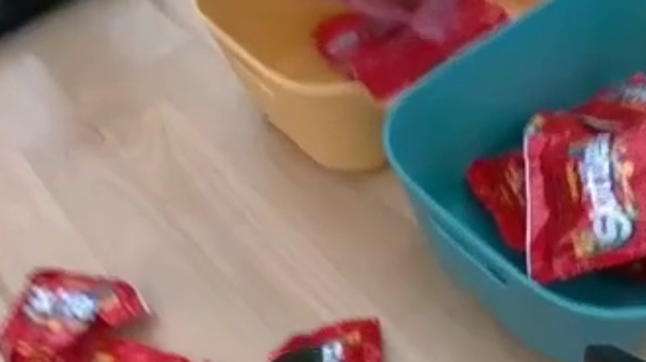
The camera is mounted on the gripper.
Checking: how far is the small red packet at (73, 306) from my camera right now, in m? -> 0.314m
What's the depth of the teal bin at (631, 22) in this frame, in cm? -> 34.4cm
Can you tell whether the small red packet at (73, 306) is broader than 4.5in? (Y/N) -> N
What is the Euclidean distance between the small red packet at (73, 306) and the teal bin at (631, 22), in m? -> 0.328m
